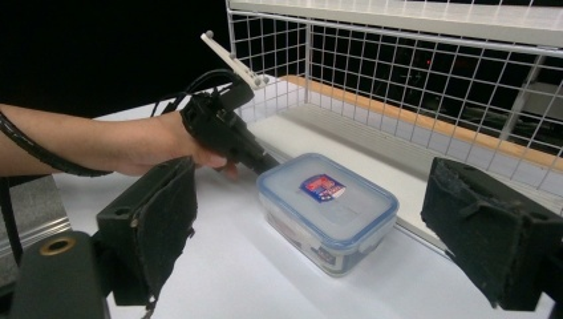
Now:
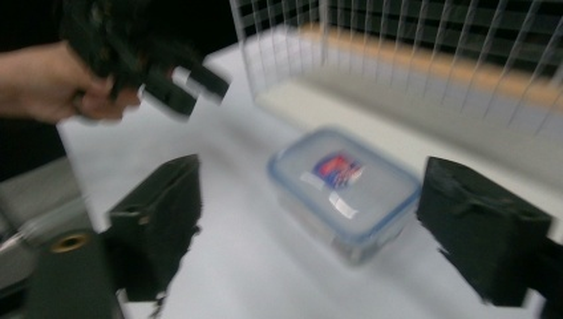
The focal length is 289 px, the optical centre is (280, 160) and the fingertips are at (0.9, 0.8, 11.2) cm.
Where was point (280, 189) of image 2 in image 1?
[271, 200]
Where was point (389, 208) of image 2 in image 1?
[369, 219]
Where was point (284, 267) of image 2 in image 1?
[270, 276]
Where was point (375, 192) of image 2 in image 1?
[356, 205]
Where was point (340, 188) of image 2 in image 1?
[326, 200]
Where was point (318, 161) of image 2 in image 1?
[305, 179]
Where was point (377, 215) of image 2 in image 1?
[358, 225]
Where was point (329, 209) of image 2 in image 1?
[316, 218]
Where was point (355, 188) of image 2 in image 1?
[339, 201]
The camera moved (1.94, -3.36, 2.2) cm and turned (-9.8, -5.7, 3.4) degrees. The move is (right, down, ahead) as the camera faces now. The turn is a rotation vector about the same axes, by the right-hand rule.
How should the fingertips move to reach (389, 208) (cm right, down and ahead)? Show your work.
In image 1: (369, 219)
Lens distortion: small
With the camera's turn undone = (369, 219) rotated by (9.8, 5.7, -3.4) degrees = (402, 164)
Disparity in y = 164 − 208 = -44 px
Pixels from centre = 164 − 160 = 4 px
Depth = (focal length × move down − pixels from centre × move ahead) ÷ disparity = (289 × (-3.36) − 4 × 2.2) ÷ (-44) = (-971.04 − 8.8) ÷ (-44) = -979.84 ÷ (-44) = 22.3 cm
Right of the camera = (x − centre x) × depth ÷ focal length = (389 − 280) × 22.3 ÷ 289 = 8.4 cm
Down from the camera = (y − centre y) × depth ÷ focal length = (208 − 160) × 22.3 ÷ 289 = 3.7 cm
Offset = (right, down, depth) − fingertips = (8.4, 3.7, 22.3) − (0.9, 0.8, 11.2) = (7.5, 2.9, 11.1) cm
If I closed now, would that point be between the fingertips? no
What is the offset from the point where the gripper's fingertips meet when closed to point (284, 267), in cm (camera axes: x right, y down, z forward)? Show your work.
In image 1: (270, 276)
Lens distortion: small
With the camera's turn undone = (270, 276) rotated by (9.8, 5.7, -3.4) degrees = (304, 222)
Disparity in y = 222 − 267 = -45 px
Pixels from centre = 222 − 160 = 62 px
Depth = (focal length × move down − pixels from centre × move ahead) ÷ disparity = (289 × (-3.36) − 62 × 2.2) ÷ (-45) = (-971.04 − 136.4) ÷ (-45) = -1107.44 ÷ (-45) = 24.6 cm
Right of the camera = (x − centre x) × depth ÷ focal length = (284 − 280) × 24.6 ÷ 289 = 0.3 cm
Down from the camera = (y − centre y) × depth ÷ focal length = (267 − 160) × 24.6 ÷ 289 = 9.1 cm
Offset = (right, down, depth) − fingertips = (0.3, 9.1, 24.6) − (0.9, 0.8, 11.2) = (-0.6, 8.3, 13.4) cm
If I closed now, would that point be between the fingertips? no
